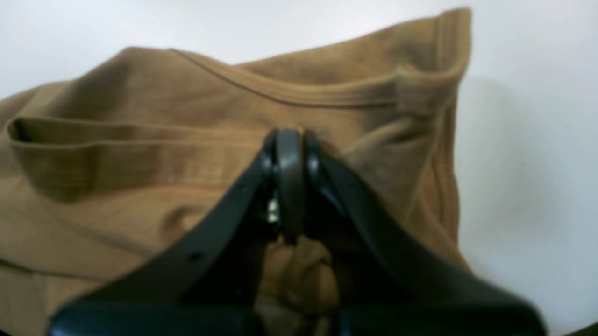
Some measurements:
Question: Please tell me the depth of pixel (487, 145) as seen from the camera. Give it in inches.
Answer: Around 5 inches.

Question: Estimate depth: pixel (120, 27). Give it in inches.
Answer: Looks like 5 inches.

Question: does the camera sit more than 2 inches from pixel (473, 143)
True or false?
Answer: true

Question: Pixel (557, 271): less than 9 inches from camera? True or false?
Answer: true

